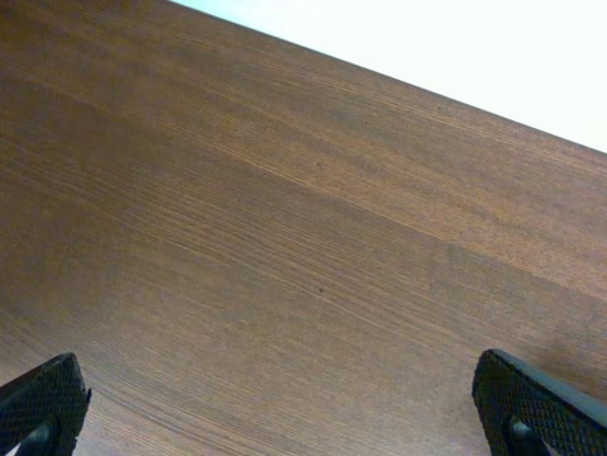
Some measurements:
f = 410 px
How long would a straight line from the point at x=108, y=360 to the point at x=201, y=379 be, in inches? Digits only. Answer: 4
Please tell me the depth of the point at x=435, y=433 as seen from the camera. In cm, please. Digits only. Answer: 38
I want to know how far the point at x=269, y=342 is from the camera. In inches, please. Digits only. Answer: 16
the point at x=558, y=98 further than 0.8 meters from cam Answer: no
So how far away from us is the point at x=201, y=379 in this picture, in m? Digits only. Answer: 0.39
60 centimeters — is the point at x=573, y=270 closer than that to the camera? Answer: yes
